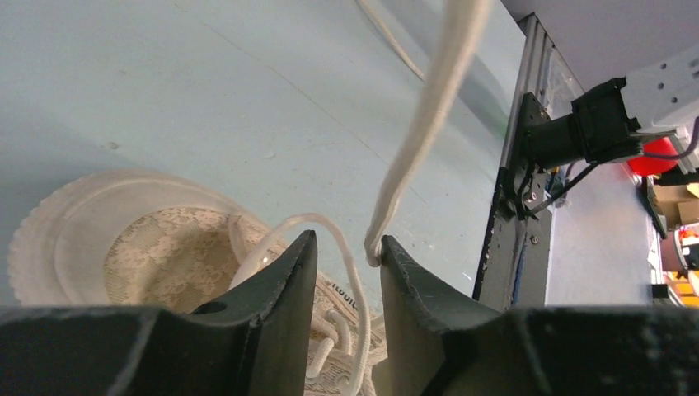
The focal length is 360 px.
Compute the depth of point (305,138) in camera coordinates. 27.9 cm
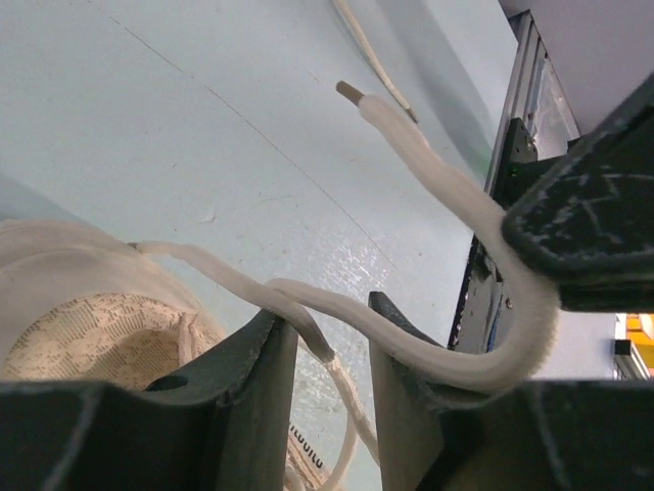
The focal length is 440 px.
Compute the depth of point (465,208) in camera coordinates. 6.8 cm
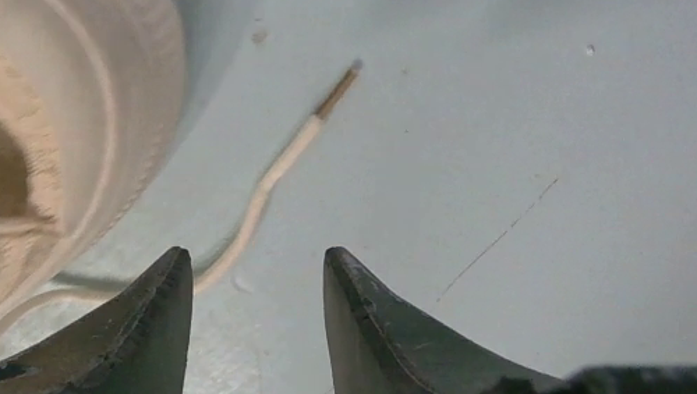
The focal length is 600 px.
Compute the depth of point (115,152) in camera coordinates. 15.1 cm
